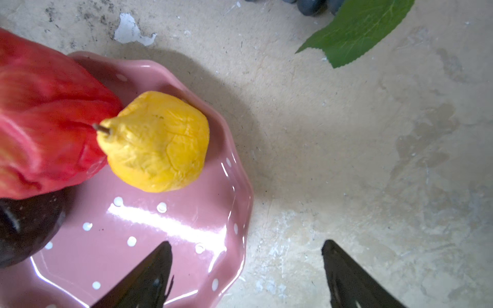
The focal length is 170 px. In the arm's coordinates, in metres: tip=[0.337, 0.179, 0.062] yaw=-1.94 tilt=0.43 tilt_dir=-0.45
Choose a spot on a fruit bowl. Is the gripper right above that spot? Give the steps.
Fruit bowl: pixel (120, 220)
Going straight down, the gripper lands at: (244, 230)
Error right in the image: about -0.095 m
Error up in the image: about 0.000 m
Image right, in the arm's axes = (cos(yaw), sin(yaw)) = (cos(-1.94), sin(-1.94)) = (-0.361, -0.933)
Image up, in the arm's axes = (-sin(yaw), cos(yaw)) = (0.933, -0.361)
Move = error right * image right + error up * image up = -0.095 * (-0.361, -0.933) + 0.000 * (0.933, -0.361) = (0.034, 0.089) m
New position = tip + move = (0.337, 0.179) + (0.034, 0.089) = (0.371, 0.268) m
Distance to move = sqrt(0.034^2 + 0.089^2) = 0.095 m
Lined up (within 0.02 m)? 0.095 >= 0.02, so no
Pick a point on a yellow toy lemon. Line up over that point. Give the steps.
Yellow toy lemon: pixel (153, 141)
Going straight down, the gripper lands at: (244, 230)
Error right in the image: about -0.043 m
Error up in the image: about 0.055 m
Image right, in the arm's axes = (cos(yaw), sin(yaw)) = (cos(-1.94), sin(-1.94)) = (-0.361, -0.933)
Image up, in the arm's axes = (-sin(yaw), cos(yaw)) = (0.933, -0.361)
Move = error right * image right + error up * image up = -0.043 * (-0.361, -0.933) + 0.055 * (0.933, -0.361) = (0.067, 0.020) m
New position = tip + move = (0.337, 0.179) + (0.067, 0.020) = (0.404, 0.199) m
Distance to move = sqrt(0.067^2 + 0.020^2) = 0.070 m
Lined up already (within 0.02 m)? 0.070 >= 0.02, so no
